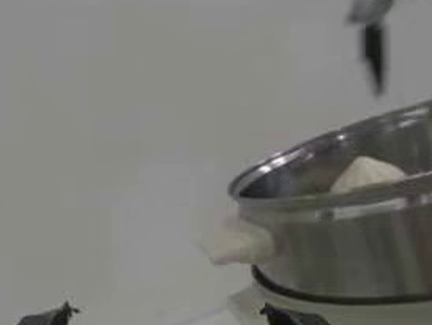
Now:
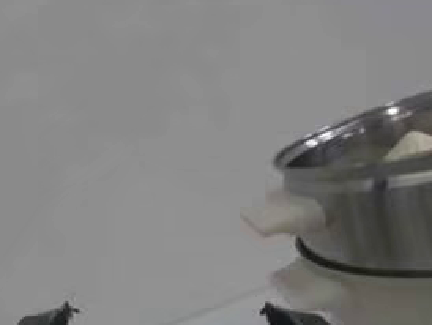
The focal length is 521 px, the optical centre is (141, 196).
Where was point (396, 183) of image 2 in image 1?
[342, 215]
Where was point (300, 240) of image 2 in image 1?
[255, 267]
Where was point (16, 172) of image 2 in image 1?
out of view
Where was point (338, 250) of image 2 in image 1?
[288, 277]
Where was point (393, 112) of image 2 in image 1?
[342, 138]
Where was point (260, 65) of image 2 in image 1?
[221, 87]
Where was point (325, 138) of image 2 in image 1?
[278, 163]
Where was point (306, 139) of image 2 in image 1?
[260, 165]
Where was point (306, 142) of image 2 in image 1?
[260, 168]
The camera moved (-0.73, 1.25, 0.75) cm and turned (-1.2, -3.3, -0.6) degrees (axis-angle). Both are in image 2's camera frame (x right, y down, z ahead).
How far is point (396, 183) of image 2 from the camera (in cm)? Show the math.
In image 1: (342, 215)
Lens distortion: small
Without the rotation = (342, 215) rotated by (1.2, 3.3, 0.6) degrees = (377, 207)
Parallax in y = 207 - 183 = 24 px
Pixels from centre = 207 - 196 = 11 px
Depth = (focal length · move down - pixels from centre · move ahead) / parallax = (521 · 1.25 - 11 · 0.75) / 24 = (651.25 - 8.25) / 24 = 643 / 24 = 26.8 cm
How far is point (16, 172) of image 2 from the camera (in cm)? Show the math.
In image 1: out of view, so can't triangulate
Depth by eye ≈ 66.9 cm
